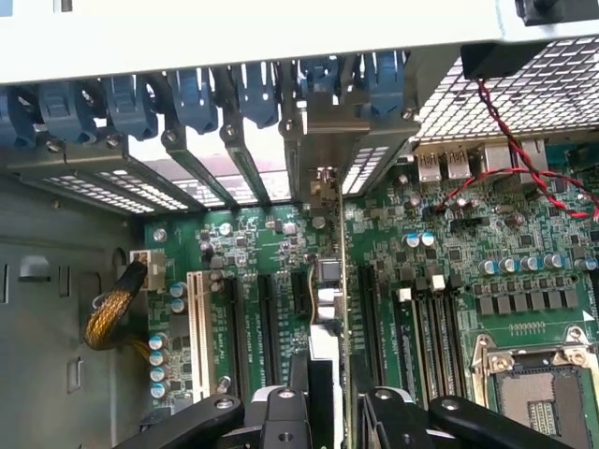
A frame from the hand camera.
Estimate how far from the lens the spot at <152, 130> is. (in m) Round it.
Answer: ~0.12 metres.
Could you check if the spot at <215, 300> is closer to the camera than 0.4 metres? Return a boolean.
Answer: True
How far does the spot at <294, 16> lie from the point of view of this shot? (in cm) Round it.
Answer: ~9 centimetres.
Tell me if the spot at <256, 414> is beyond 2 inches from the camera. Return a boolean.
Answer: True
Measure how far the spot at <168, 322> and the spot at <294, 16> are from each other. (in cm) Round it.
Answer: ~19 centimetres.
